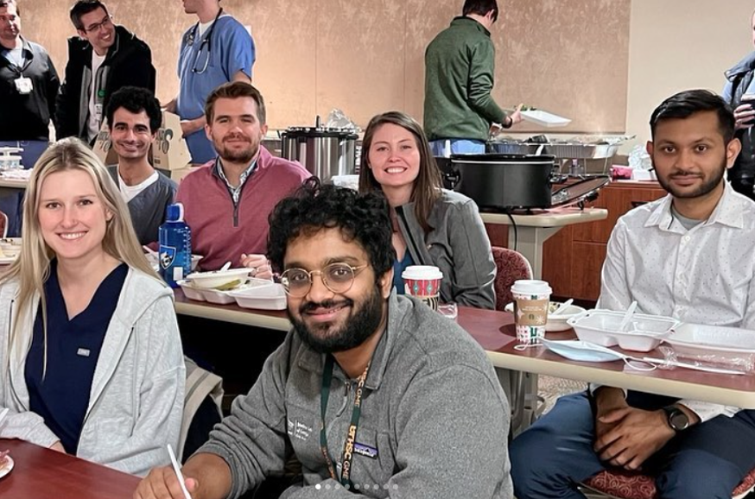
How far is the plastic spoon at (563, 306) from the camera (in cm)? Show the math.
Opposite edges: (549, 311), (572, 304)
True size across the line of sight ≈ 5.9 cm
Apparent size = √((572 - 549)² + (311 - 304)²) = 24 px
Focal length ≈ 910 px
Depth = focal length · true size / apparent size = 910 · 5.9 / 24 = 223.7 cm
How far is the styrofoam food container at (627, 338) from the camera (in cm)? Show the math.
Opposite edges: (567, 322), (667, 335)
True size across the line of sight ≈ 22.8 cm
Apparent size = √((667 - 567)² + (335 - 322)²) = 101 px
Depth = focal length · true size / apparent size = 910 · 22.8 / 101 = 205.4 cm
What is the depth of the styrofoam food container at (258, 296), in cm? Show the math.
Opposite edges: (230, 294), (285, 294)
True size across the line of sight ≈ 15.3 cm
Apparent size = 285 - 230 = 55 px
Depth = focal length · true size / apparent size = 910 · 15.3 / 55 = 253.1 cm
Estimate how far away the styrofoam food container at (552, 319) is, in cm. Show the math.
Opposite edges: (504, 311), (585, 311)
True size across the line of sight ≈ 19.5 cm
Apparent size = 585 - 504 = 81 px
Depth = focal length · true size / apparent size = 910 · 19.5 / 81 = 219.1 cm
